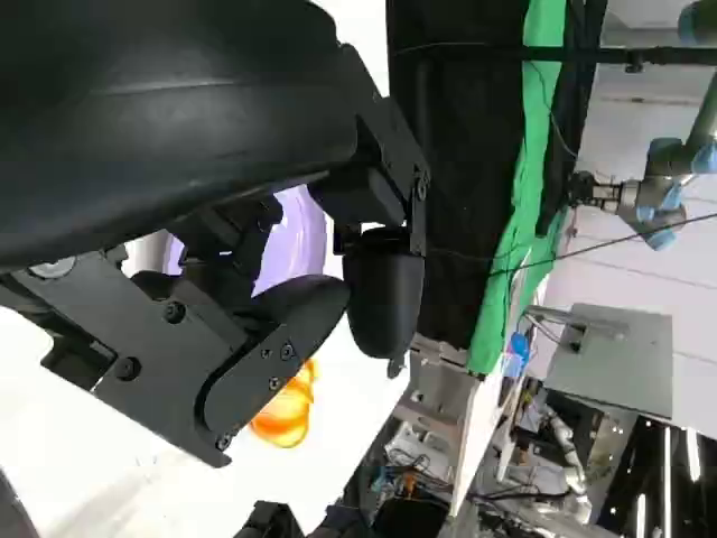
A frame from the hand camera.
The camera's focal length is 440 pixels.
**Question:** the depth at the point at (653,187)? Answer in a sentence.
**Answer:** From the lens, the point at (653,187) is about 3.7 feet away.

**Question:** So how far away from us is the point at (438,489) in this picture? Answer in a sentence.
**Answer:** In camera coordinates, the point at (438,489) has a depth of 7.8 feet.

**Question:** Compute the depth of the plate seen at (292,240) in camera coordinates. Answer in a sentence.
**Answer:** The camera is separated from the plate seen at (292,240) by 1.5 feet.

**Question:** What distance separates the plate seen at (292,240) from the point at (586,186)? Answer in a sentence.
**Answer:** As the crow flies, the plate seen at (292,240) to the point at (586,186) is 3.6 feet.

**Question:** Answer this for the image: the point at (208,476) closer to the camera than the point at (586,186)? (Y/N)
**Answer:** Y.

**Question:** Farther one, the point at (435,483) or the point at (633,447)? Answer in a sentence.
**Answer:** From the camera's viewpoint, the farther of the point at (435,483) and the point at (633,447) is the point at (633,447).

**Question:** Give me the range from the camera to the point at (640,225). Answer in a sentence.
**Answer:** Measured from the camera, the point at (640,225) is 4.0 feet away.

